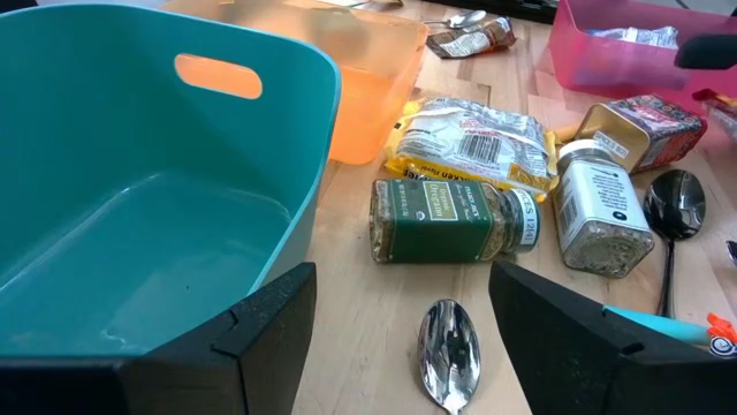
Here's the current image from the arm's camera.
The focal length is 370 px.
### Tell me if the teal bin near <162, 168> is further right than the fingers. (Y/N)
N

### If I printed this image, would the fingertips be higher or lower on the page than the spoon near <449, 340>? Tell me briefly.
The fingertips are higher in the image.

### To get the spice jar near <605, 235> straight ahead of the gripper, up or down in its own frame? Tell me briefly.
Shift down.

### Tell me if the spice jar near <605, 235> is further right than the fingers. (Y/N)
Y

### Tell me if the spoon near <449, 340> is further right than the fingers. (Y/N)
Y

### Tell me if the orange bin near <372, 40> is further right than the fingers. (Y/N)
N

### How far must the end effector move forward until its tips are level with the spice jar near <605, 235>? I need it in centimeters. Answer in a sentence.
The gripper's remaining advance to be level with the spice jar near <605, 235> is 12.4 centimeters.

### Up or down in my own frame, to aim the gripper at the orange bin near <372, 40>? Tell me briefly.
Move up.

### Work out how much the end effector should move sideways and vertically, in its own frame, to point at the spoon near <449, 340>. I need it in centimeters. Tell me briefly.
Shift 3.2 centimeters to the right and 8.0 centimeters down.

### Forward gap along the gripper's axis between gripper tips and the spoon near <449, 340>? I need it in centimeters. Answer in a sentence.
Along the gripper's pointing direction, the spoon near <449, 340> lies ahead of the fingertips by 6.9 centimeters.

